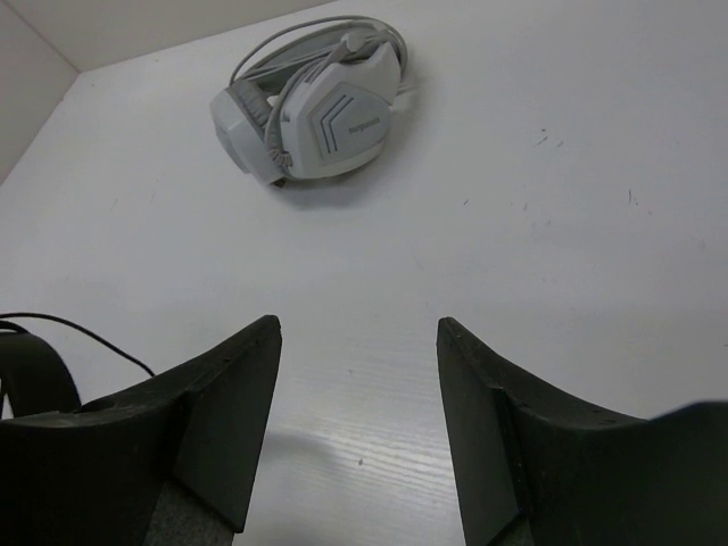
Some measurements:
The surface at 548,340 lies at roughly 283 mm from the camera.
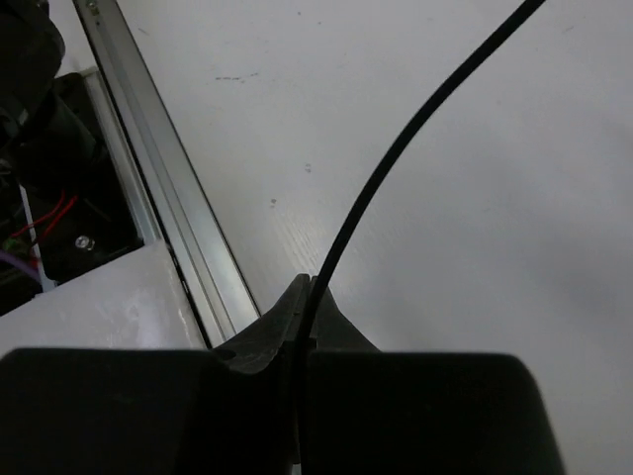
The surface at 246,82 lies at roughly 358 mm from the camera.
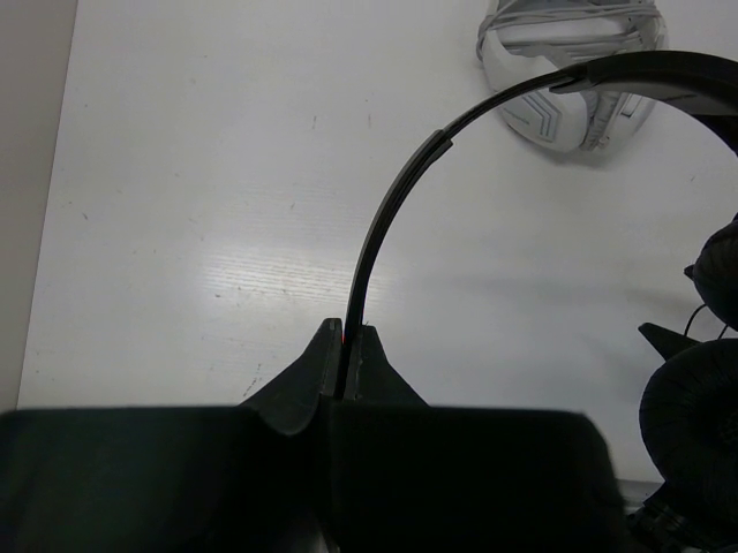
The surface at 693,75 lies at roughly 106 mm from the camera.
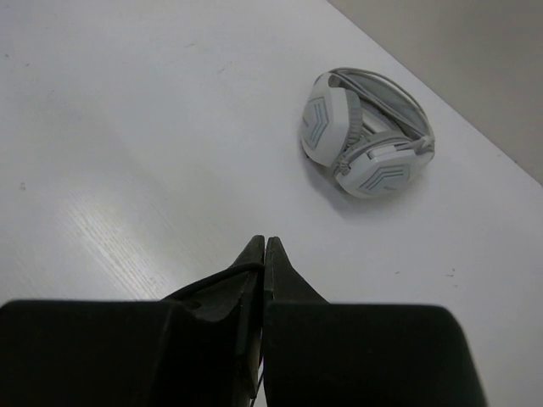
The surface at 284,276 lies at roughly 95 mm from the camera.
